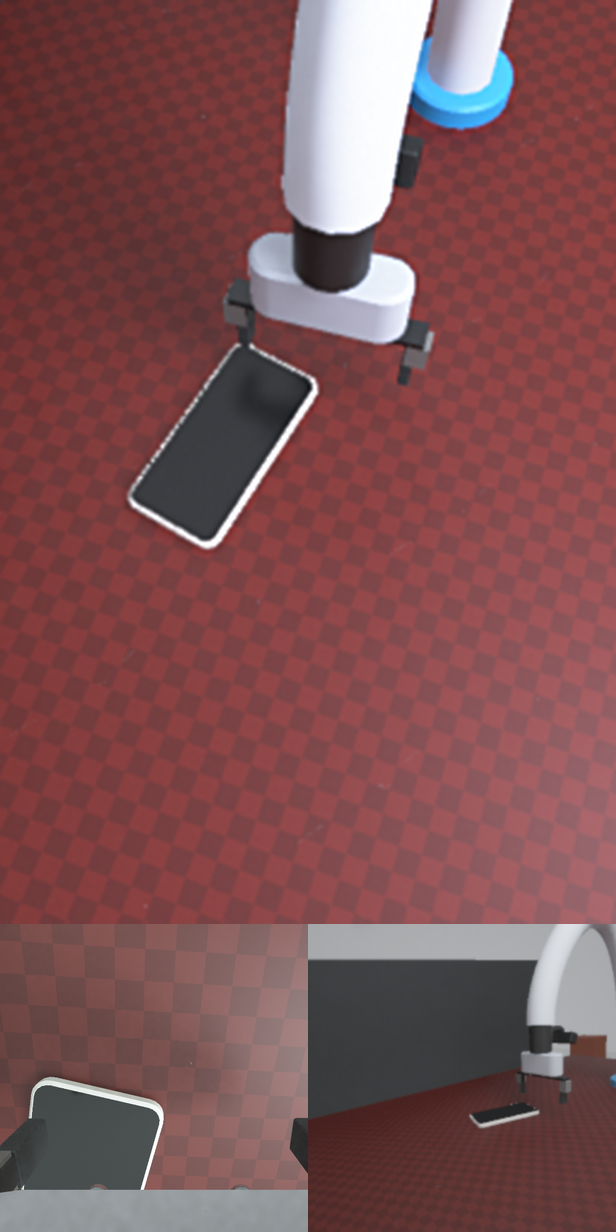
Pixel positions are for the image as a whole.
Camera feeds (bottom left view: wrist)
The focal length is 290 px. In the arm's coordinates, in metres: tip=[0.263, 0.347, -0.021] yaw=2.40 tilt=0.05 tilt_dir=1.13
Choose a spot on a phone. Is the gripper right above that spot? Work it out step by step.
Phone: at (93, 1137)
Spot straight below the gripper: (167, 1096)
Error right in the image ≈ -0.040 m
Error up in the image ≈ -0.019 m
Image right, in the arm's axes = (cos(yaw), sin(yaw)) = (cos(2.40), sin(2.40)) = (-0.737, 0.675)
Image up, in the arm's axes = (-sin(yaw), cos(yaw)) = (-0.675, -0.737)
Move = error right × image right + error up × image up = -0.040 × (-0.737, 0.675) + (-0.019) × (-0.675, -0.737) = (0.042, -0.013) m
New position = tip + move = (0.263, 0.347) + (0.042, -0.013) = (0.305, 0.334) m
Length of the move = √(0.042² + (-0.013)²) = 0.044 m
Lined up (within 0.02 m)? 0.044 ≥ 0.02, so no
